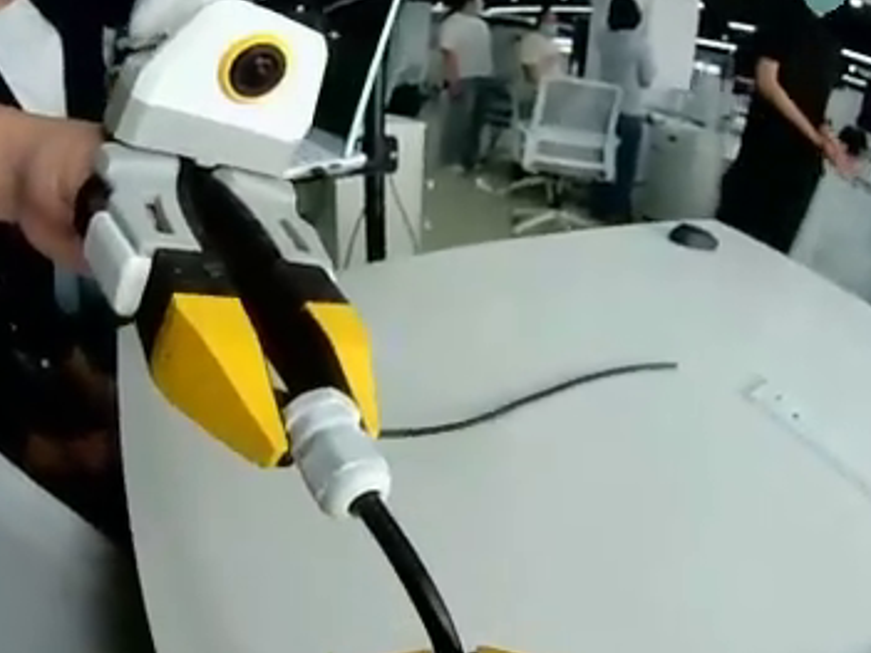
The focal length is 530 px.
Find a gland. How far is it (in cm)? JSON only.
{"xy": [333, 455], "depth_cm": 11.9}
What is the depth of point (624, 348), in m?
0.550
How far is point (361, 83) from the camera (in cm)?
55.4
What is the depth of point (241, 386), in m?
0.121
